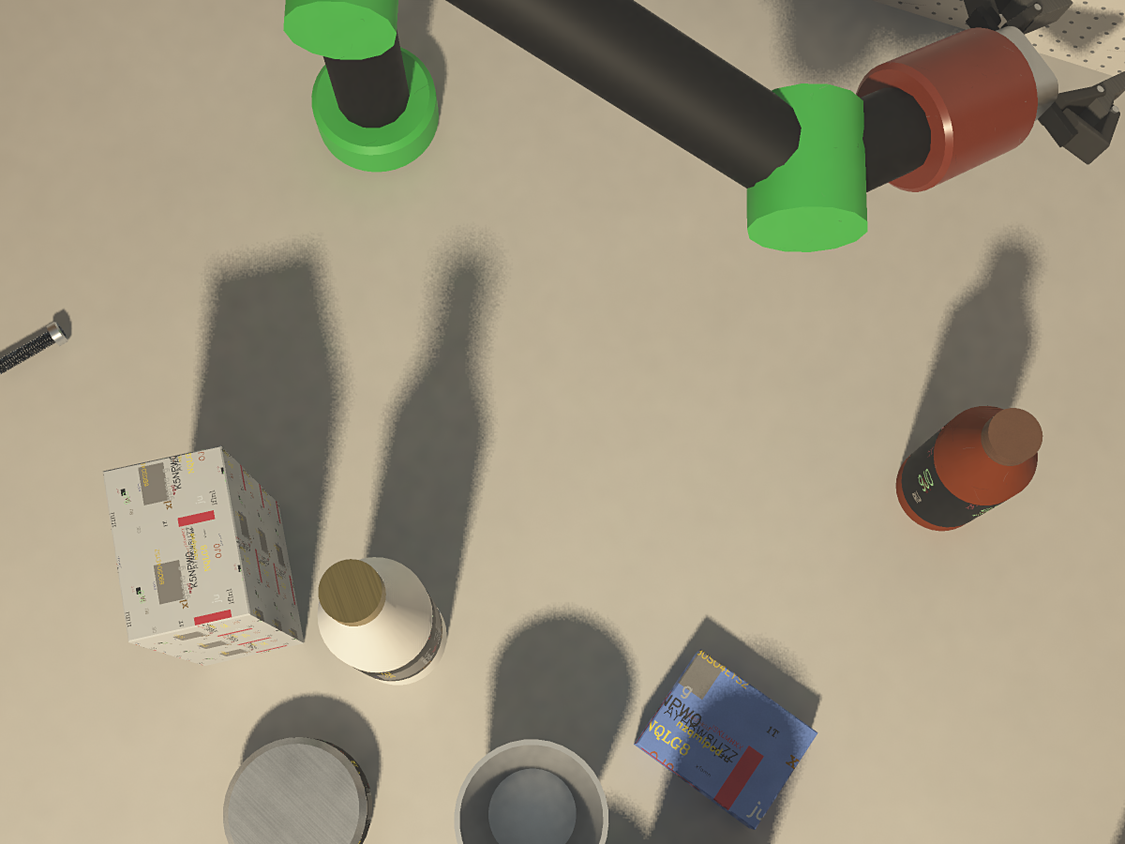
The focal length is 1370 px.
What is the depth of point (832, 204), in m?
0.698
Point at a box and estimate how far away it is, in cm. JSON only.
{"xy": [201, 559], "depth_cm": 71.0}
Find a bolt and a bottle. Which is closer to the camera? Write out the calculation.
Bolt: pixel (34, 347), depth: about 89.8 cm
Bottle: pixel (969, 467), depth: about 77.7 cm
Compare the depths: 77.7 < 89.8
Answer: bottle
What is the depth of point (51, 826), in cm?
83.5
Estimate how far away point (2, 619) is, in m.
0.865
